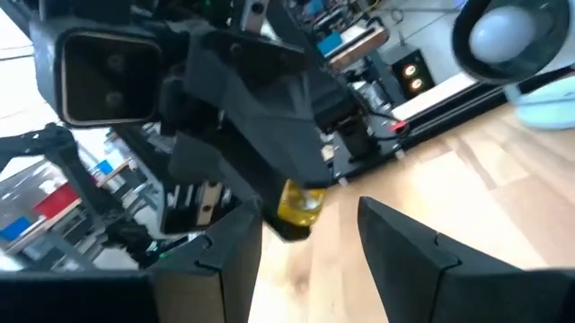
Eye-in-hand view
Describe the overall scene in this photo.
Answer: A wrist camera looks out over a light wooden surface, with the dark jaws of its own gripper along the bottom edge. A black robot arm reaches in from the upper left, with a small yellow object at the end of its gripper. The background is tilted and blurry, with cluttered equipment and some red and blue items.
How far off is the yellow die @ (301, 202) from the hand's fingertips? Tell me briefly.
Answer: Something like 12 mm.
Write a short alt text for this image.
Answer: A black robot arm with a small yellow object at its gripper, above a light wooden surface.
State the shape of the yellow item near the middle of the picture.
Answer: It looks small and blocky, roughly like a cube.
